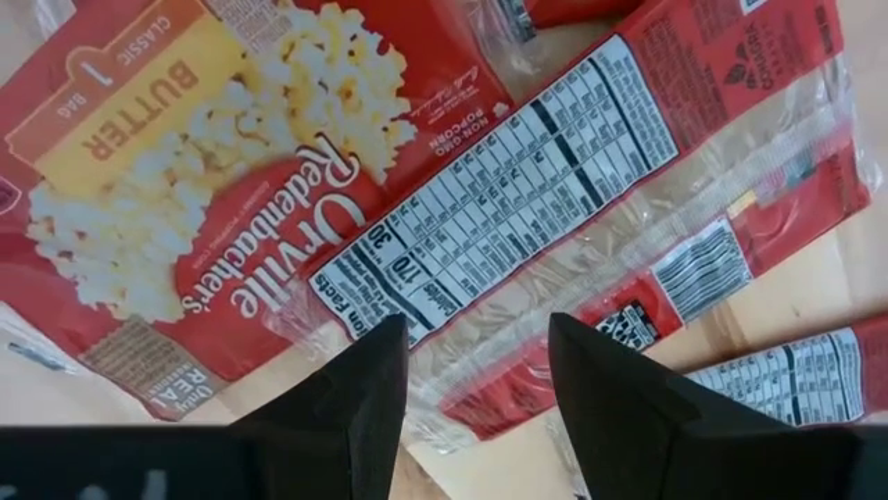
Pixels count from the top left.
Operator: How far must the arm move sideways so the gripper is aligned with the packet near [812, 381]?
Robot: Just about 5.7 inches right.
Operator: What's the approach distance from the fingertips to the packet near [812, 381]?
Robot: 2.4 inches ahead.
Operator: Vertical misalignment, gripper frame, to the packet near [812, 381]: how much and which way?
Robot: Estimate: 2.4 inches down.
